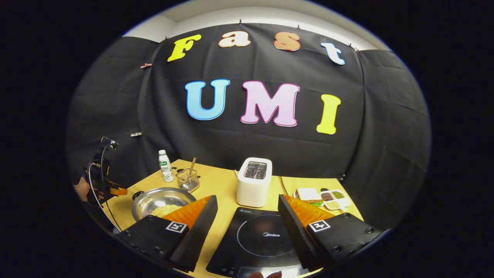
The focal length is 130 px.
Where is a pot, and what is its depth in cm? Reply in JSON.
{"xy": [160, 204], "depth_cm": 37.5}
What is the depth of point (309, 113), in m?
0.771
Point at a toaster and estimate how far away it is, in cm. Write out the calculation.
Location: (253, 181)
Opposite edges: (237, 180), (270, 184)
Span in the image = √((270 − 237)² + (184 − 180)²) = 33 px
Physical span ≈ 12.2 cm
Distance = focal length × physical span / span in the image = 130 × 12.2 / 33 = 48.1 cm
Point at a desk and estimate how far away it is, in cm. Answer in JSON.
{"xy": [216, 181], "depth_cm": 69.1}
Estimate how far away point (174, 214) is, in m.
0.083
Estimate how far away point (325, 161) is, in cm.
82.9
